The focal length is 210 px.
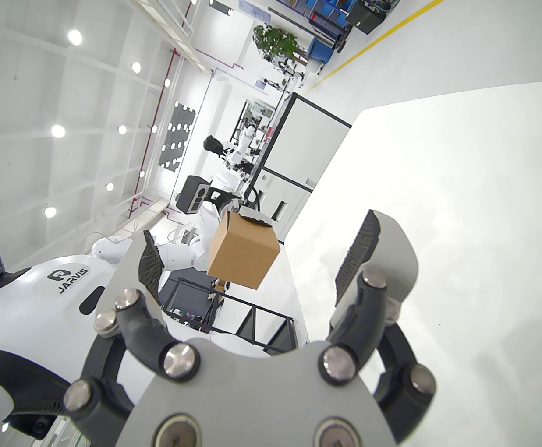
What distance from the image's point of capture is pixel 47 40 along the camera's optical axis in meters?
2.254

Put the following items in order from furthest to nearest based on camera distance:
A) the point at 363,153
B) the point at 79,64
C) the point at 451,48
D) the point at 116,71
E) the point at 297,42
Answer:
1. the point at 297,42
2. the point at 116,71
3. the point at 79,64
4. the point at 451,48
5. the point at 363,153

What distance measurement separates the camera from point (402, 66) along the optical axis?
1883mm

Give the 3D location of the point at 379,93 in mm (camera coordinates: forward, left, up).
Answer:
(2081, -1107, 1340)

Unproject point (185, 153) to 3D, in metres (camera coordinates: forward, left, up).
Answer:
(5.906, 2.496, 2.024)

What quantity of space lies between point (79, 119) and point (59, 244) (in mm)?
2490

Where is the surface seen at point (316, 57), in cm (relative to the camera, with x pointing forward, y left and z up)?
(445.0, -100.1, 369.5)

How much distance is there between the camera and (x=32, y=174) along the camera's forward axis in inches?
114.95

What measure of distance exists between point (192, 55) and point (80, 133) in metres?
3.213

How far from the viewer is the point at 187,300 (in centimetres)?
398.4

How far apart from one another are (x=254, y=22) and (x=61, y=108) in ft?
15.399

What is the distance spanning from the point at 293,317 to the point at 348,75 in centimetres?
360.6

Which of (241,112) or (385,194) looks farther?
(241,112)

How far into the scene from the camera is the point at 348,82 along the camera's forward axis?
3108mm

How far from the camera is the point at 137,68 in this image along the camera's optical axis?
390.7 centimetres

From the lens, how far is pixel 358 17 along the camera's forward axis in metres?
2.763

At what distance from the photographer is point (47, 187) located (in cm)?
323.8

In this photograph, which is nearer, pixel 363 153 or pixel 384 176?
pixel 384 176

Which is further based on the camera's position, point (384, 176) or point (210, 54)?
point (210, 54)

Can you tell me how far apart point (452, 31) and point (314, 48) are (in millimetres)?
3845

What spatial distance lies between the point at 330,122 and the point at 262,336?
225.4 centimetres

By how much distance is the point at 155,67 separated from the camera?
4543mm

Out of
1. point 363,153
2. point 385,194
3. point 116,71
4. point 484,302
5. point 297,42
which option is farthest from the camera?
point 297,42
